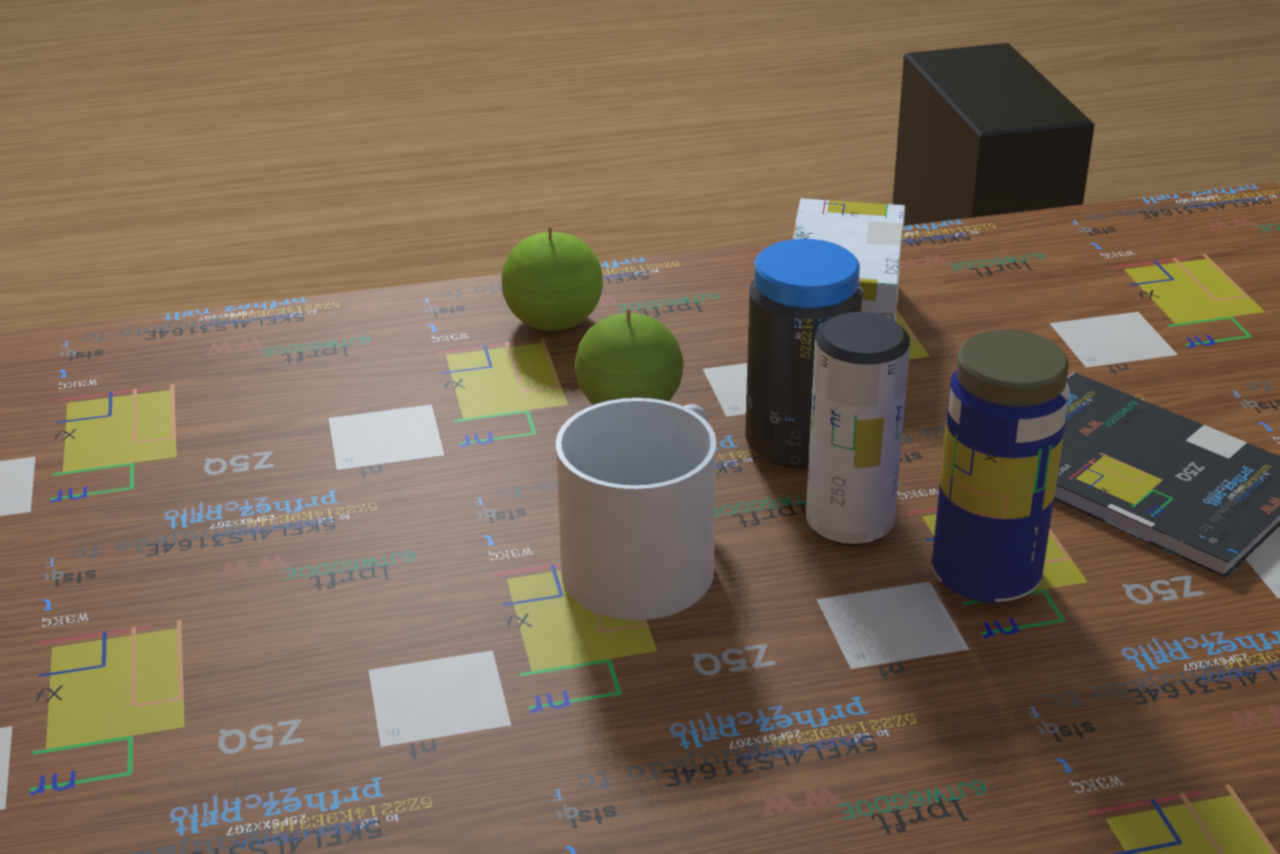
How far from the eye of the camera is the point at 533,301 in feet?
4.046

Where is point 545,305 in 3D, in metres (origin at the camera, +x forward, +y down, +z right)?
(1.233, -0.084, -0.065)

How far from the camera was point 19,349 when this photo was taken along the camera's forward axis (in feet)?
4.121

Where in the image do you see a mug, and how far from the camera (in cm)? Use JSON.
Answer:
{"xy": [637, 526], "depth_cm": 97.0}

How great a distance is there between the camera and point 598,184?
311.9 centimetres

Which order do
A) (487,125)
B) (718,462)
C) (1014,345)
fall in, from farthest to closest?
(487,125) → (718,462) → (1014,345)

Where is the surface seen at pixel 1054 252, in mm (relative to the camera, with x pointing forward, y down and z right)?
(1361, -133, 315)

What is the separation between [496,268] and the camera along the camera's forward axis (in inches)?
113.02

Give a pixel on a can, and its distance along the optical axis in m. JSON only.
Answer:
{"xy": [856, 427], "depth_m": 1.010}

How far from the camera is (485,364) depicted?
1.234 m

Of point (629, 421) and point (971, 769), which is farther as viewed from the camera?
point (629, 421)

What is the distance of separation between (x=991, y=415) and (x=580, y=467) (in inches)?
9.43

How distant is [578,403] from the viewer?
119.2 cm

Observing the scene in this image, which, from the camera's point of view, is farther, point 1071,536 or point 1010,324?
point 1010,324

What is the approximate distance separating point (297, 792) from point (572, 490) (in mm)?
216

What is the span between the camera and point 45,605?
1022 millimetres

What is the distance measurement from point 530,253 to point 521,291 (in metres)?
0.027

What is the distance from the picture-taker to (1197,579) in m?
1.033

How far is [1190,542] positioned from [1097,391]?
0.164 m
